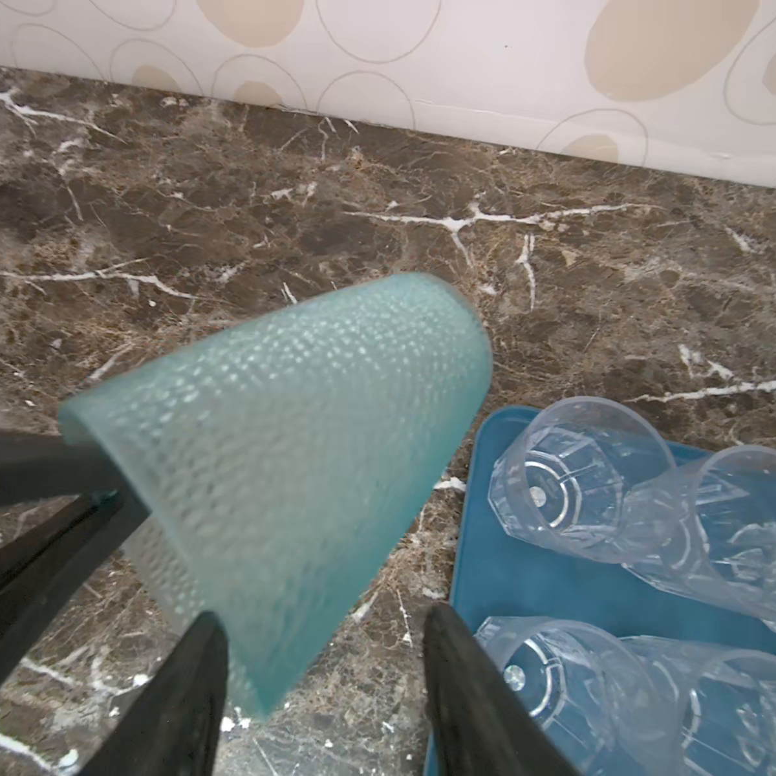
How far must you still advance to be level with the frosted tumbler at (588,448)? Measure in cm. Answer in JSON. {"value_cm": 17.6}
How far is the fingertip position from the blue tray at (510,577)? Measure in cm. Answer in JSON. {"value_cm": 25.5}
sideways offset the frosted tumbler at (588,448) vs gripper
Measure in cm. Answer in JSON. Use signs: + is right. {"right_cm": 17.0}
